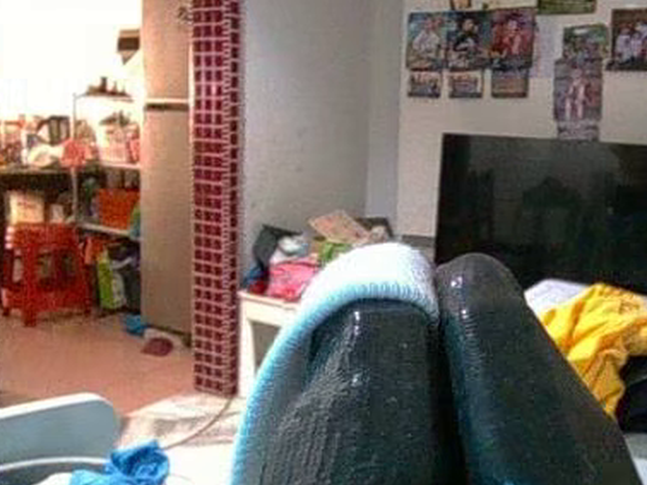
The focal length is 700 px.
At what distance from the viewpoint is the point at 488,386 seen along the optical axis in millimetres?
64

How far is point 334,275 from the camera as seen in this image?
3.43 inches

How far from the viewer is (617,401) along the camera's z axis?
2.434 ft

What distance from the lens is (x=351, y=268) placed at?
85mm

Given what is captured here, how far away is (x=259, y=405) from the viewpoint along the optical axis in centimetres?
8.9

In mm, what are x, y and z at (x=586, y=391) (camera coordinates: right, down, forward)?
(26, 15, 66)

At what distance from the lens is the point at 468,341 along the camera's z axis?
7.0 centimetres

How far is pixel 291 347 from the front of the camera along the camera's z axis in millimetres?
84

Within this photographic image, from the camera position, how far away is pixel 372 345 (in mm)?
70

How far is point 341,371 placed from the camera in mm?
68
